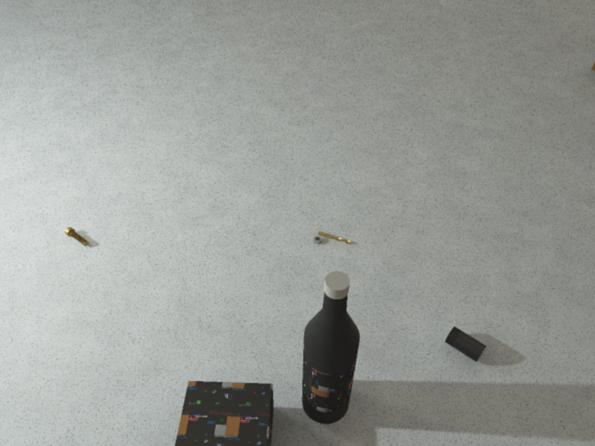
How much distance separates the camera from the bottle at (330, 354) in cm? Roughly is fine.
64 centimeters.
Find the real distance, not the image one, between the battery at (465, 344) and the bottle at (330, 354). Give it in cm. Roughly is fine.
32 centimeters.
How far is the battery at (465, 344) from me, looking through this camera in cm? Roughly is fine.
85 centimeters.
Which is farther from the spot the photo was taken from, point (543, 98) or point (309, 301)?
Point (543, 98).
Which sits further from the lens, point (273, 151) or point (258, 431)?
Point (273, 151).
Of the two, point (276, 290) and point (251, 414), which one is farther back?
Point (276, 290).
i need the depth for point (588, 308)
Give it in cm. Roughly is fine.
94 centimeters.
Distance of point (309, 301) relative to point (588, 308) in cm? Roughly is fine.
53 centimeters.
